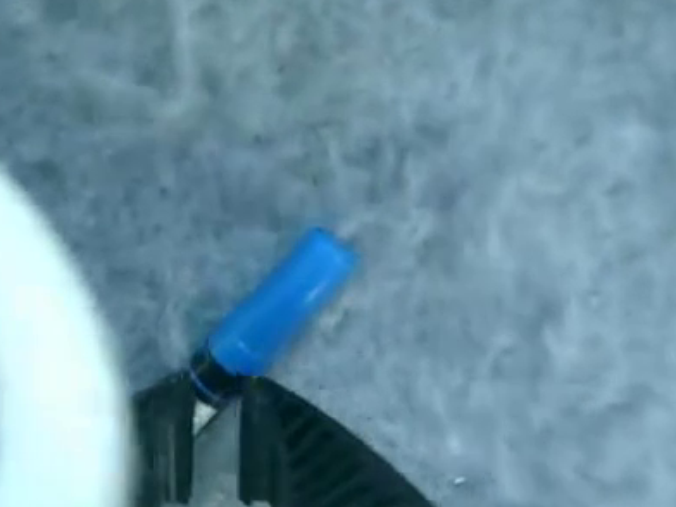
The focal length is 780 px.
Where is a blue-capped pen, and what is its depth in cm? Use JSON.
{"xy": [278, 299], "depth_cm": 11.9}
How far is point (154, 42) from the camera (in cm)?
11.5
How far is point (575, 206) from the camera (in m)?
0.11
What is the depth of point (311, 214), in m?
0.12
